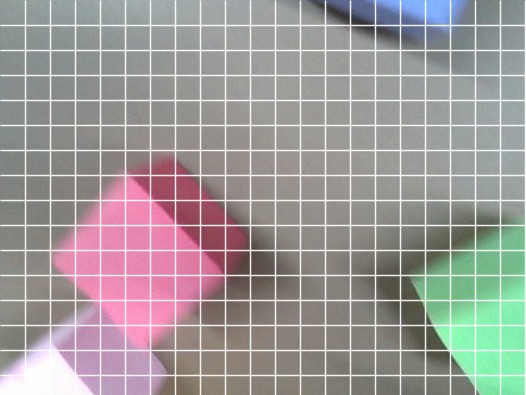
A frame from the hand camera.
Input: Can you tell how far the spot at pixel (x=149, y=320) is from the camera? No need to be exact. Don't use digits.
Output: Twenty-two centimetres
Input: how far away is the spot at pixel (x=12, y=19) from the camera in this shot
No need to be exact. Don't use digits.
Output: Twenty-seven centimetres
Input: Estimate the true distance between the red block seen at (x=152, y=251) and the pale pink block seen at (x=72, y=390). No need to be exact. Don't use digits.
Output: Nine centimetres
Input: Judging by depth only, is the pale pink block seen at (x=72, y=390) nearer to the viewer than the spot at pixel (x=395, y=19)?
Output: Nope
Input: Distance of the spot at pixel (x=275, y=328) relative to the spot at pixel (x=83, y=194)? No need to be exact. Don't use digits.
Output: Thirteen centimetres
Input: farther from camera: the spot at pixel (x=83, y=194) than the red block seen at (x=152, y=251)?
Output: Yep
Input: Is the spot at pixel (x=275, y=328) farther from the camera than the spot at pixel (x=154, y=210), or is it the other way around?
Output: The spot at pixel (x=275, y=328)
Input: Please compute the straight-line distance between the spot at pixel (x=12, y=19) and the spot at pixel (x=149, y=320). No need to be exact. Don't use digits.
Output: Eighteen centimetres
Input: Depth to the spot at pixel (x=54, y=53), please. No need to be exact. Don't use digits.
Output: Twenty-seven centimetres
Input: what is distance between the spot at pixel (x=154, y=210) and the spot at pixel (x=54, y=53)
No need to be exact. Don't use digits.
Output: Twelve centimetres
